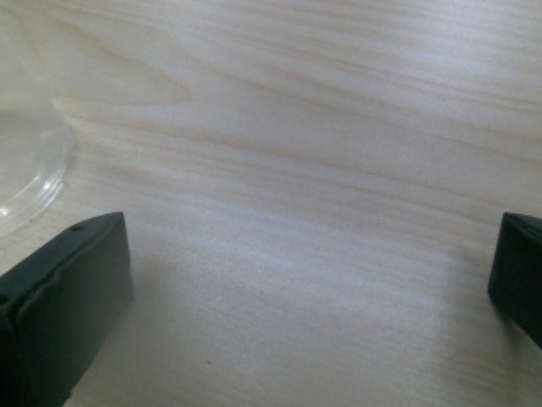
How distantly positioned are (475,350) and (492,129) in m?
0.075

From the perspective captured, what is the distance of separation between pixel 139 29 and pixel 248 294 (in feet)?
0.381

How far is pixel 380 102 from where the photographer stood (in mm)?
131

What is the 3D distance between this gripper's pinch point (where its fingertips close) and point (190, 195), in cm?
3.7

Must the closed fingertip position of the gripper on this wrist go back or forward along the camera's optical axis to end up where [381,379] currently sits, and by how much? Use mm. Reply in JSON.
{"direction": "back", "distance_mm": 20}

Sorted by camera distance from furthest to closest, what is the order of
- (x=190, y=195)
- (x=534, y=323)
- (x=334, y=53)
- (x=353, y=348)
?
(x=334, y=53) → (x=190, y=195) → (x=353, y=348) → (x=534, y=323)

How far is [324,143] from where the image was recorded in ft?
0.405

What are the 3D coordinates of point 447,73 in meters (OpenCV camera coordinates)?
(0.067, -0.049, 0.137)

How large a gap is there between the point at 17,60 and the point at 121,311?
0.111 metres

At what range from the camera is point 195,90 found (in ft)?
0.441

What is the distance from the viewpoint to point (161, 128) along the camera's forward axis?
127 mm

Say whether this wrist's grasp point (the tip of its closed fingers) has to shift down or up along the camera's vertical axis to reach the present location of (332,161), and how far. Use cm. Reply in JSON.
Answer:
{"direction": "up", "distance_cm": 2.0}

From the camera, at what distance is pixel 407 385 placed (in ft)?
0.300

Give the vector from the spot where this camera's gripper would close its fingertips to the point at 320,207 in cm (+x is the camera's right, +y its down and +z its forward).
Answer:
(0.5, -0.5, 0.1)

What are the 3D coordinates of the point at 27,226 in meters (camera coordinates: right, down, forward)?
(-0.073, 0.007, 0.112)

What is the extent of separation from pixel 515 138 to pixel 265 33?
100 mm

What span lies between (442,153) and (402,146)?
13mm

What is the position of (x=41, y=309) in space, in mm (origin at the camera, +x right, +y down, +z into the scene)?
(-35, 16, 57)

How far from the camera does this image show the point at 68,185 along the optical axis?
118mm

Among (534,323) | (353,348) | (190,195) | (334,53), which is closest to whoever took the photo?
(534,323)

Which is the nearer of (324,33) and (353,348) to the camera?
(353,348)

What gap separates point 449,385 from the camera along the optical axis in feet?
0.299

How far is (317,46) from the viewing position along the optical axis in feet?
0.471

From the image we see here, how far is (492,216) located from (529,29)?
3.60 inches

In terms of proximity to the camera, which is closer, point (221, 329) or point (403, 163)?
point (221, 329)

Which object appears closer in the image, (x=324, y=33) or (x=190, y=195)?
(x=190, y=195)

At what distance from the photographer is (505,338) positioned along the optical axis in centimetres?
9.6
